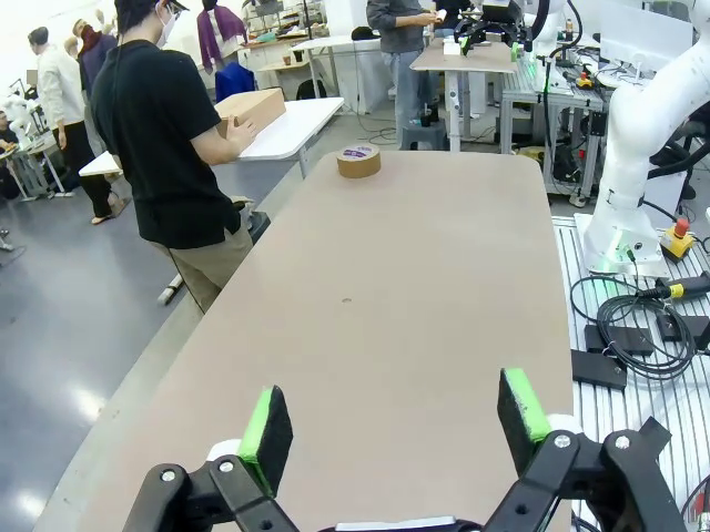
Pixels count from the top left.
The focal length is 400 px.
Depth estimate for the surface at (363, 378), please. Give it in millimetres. Looks like 529 millimetres.
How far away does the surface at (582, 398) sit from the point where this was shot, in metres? Depth: 0.630 metres.
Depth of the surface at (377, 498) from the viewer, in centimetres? It's 40.5 centimetres away.
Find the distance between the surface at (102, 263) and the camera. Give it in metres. Maybe 2.286 metres.
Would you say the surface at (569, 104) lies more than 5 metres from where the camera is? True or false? False.
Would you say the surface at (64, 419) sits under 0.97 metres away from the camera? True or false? False.
